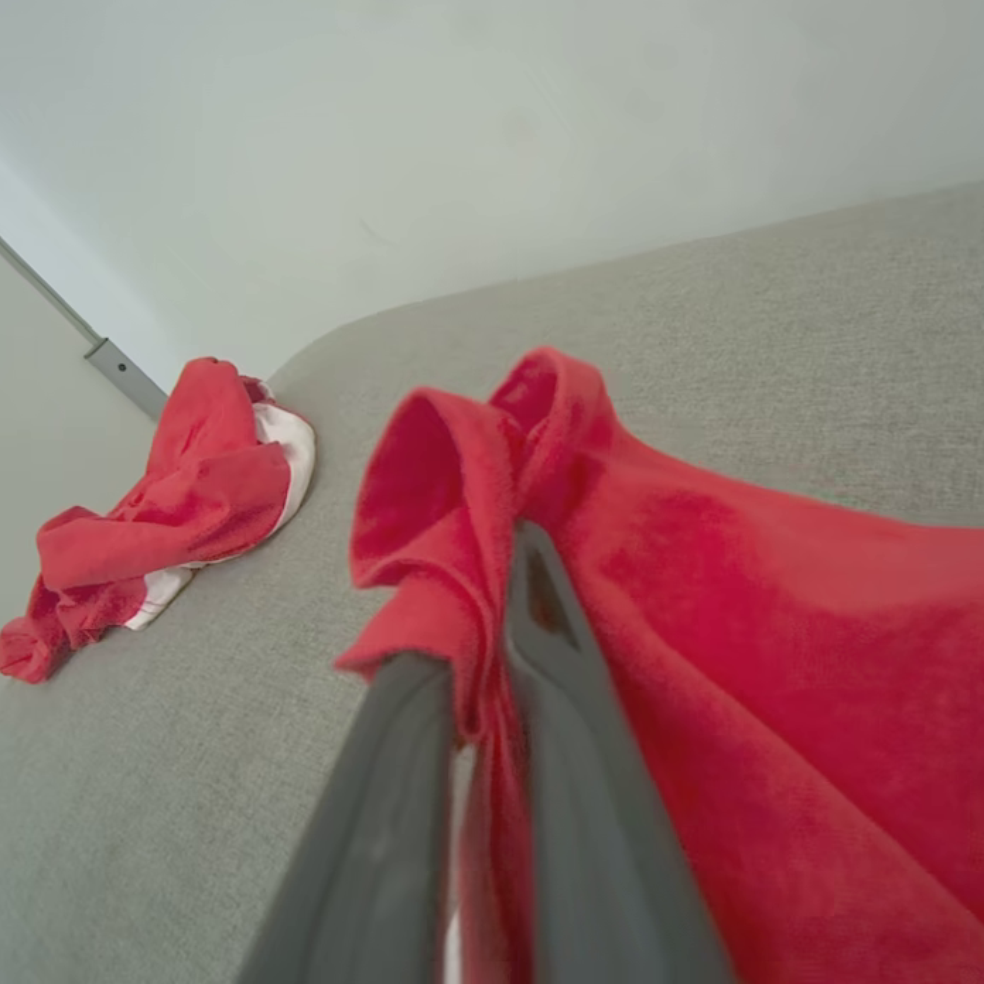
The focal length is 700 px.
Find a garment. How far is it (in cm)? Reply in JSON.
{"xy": [212, 498], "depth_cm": 35.2}
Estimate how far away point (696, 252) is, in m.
0.359
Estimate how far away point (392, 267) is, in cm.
72.5
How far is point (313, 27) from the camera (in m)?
0.560
